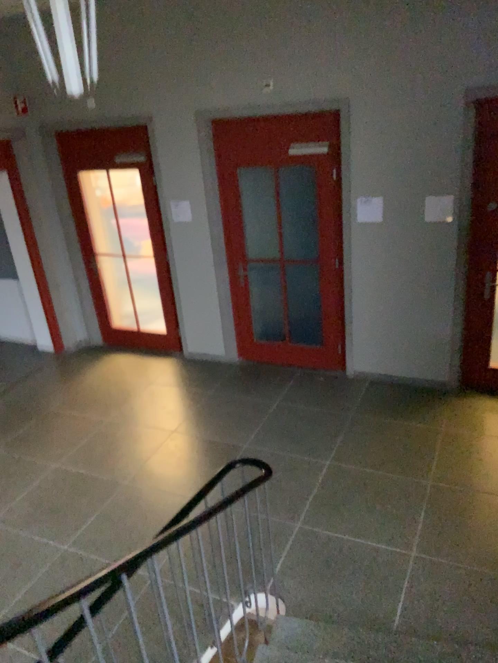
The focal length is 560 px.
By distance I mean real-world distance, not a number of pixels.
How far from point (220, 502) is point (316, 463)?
2071mm

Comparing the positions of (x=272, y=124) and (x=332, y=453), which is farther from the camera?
(x=272, y=124)

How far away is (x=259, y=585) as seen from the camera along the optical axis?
300 cm

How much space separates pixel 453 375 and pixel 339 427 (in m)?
1.16

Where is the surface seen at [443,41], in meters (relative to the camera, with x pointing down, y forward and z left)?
(-2.01, 3.94, -1.39)

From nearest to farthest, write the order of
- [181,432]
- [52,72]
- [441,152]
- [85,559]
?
1. [52,72]
2. [85,559]
3. [441,152]
4. [181,432]

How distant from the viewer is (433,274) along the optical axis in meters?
4.62

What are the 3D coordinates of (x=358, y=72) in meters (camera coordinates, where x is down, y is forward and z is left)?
(-1.93, 4.25, -0.84)

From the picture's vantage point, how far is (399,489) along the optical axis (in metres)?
3.81

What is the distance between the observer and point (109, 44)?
15.9ft

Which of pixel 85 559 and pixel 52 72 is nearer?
pixel 52 72

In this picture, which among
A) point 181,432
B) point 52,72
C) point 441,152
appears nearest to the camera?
point 52,72

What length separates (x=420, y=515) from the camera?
358 cm

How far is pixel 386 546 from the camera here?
11.1ft

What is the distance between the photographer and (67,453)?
15.0 ft

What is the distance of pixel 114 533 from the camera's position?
12.1ft

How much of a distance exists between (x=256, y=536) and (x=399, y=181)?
2.92 meters

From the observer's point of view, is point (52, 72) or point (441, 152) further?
point (441, 152)

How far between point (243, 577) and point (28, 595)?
1319 mm

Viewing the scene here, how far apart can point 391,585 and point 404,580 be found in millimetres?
86

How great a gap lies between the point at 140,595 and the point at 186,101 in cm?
397

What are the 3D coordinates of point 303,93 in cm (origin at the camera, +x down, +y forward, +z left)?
(-186, 446, -45)

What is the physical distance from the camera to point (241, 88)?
4.66 metres
